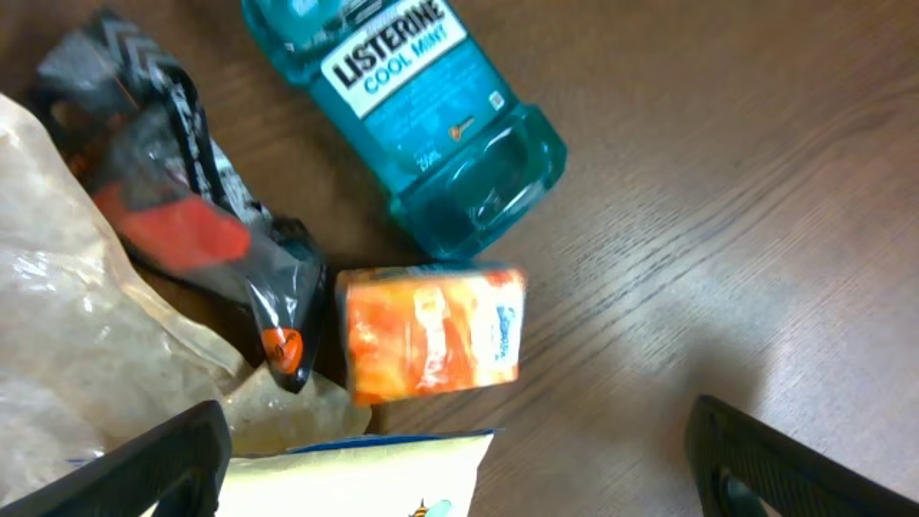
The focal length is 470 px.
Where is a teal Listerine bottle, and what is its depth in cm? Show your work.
Location: (461, 148)
Endpoints: (347, 137), (472, 39)
Apparent size = √((472 - 347)² + (137 - 39)²) = 159 px
Actual size ≈ 6.5 cm
Depth = focal length · actual size / apparent size = 470 · 6.5 / 159 = 19.2 cm
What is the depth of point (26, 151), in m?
0.153
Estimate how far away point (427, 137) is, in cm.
18.2
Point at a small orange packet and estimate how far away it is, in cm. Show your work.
Location: (432, 316)
Endpoints: (343, 339), (522, 319)
Apparent size = √((522 - 343)² + (339 - 319)²) = 180 px
Actual size ≈ 7.6 cm
Depth = focal length · actual size / apparent size = 470 · 7.6 / 180 = 19.8 cm
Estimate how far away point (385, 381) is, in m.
0.186
